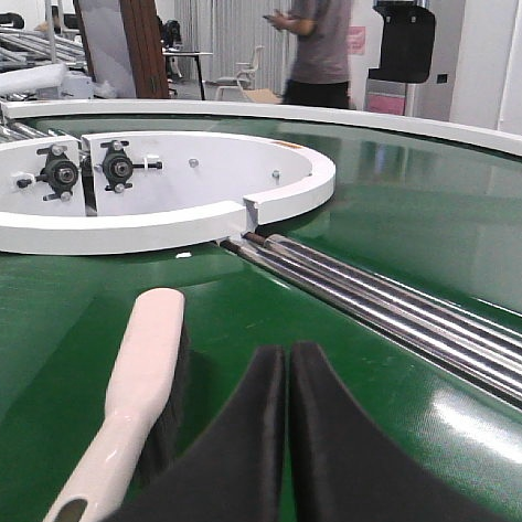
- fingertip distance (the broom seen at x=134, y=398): 8 in
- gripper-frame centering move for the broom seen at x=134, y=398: left 3 in / down 4 in
